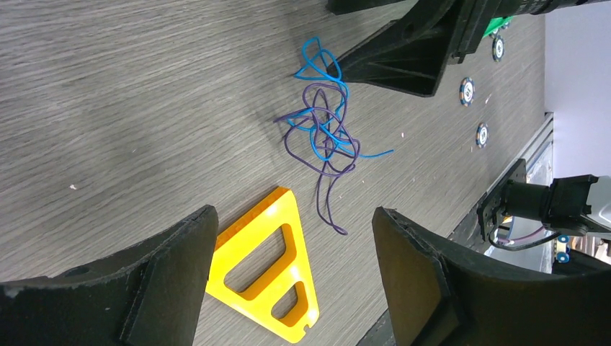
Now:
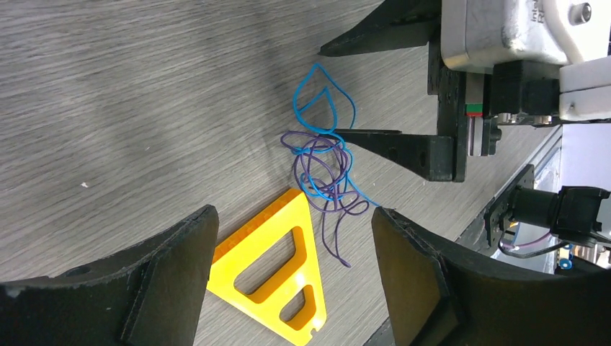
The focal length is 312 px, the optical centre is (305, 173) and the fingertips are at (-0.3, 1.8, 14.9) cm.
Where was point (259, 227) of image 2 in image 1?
[247, 225]
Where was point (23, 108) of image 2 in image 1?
[10, 114]
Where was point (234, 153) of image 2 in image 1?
[221, 153]
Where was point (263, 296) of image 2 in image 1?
[254, 293]
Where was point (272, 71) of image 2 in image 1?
[256, 72]
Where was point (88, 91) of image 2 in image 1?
[74, 96]
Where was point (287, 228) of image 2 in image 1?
[275, 226]
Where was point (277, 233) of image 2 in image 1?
[265, 231]
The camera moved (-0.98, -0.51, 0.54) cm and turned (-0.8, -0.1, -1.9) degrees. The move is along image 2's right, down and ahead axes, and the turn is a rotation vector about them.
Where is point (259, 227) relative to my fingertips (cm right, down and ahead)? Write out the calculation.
In image 1: (247, 225)
Lens distortion: small
Corrected for the turn = (247, 225) rotated by (0.8, 0.1, 1.9) degrees = (246, 219)
Shift in x = 246 - 259 = -13 px
Pixels from centre = 246 - 305 = -59 px
Depth = (focal length * move right - pixels from centre * move ahead) / shift = (312 * (-0.98) - (-59) * 0.54) / (-13) = (-305.76 - (-31.86)) / (-13) = -273.9 / (-13) = 21.1 cm
Right of the camera = (x - centre x) * depth / focal length = (259 - 305) * 21.1 / 312 = -3.1 cm
Down from the camera = (y - centre y) * depth / focal length = (227 - 173) * 21.1 / 312 = 3.7 cm
Offset = (right, down, depth) - fingertips = (-3.1, 3.7, 21.1) - (-0.3, 1.8, 14.9) = (-2.8, 1.9, 6.2) cm
Between the fingers? no
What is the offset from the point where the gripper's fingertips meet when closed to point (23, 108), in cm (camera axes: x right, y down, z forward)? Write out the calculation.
In image 1: (10, 114)
Lens distortion: small
Corrected for the turn = (10, 114) rotated by (0.8, 0.1, 1.9) degrees = (12, 100)
Shift in x = 12 - 23 = -11 px
Pixels from centre = 12 - 305 = -293 px
Depth = (focal length * move right - pixels from centre * move ahead) / shift = (312 * (-0.98) - (-293) * 0.54) / (-11) = (-305.76 - (-158.22)) / (-11) = -147.54 / (-11) = 13.4 cm
Right of the camera ~ -12.3 cm
Down from the camera ~ -2.9 cm
Offset = (right, down, depth) - fingertips = (-12.3, -2.9, 13.4) - (-0.3, 1.8, 14.9) = (-12.0, -4.7, -1.5) cm
Between the fingers? no
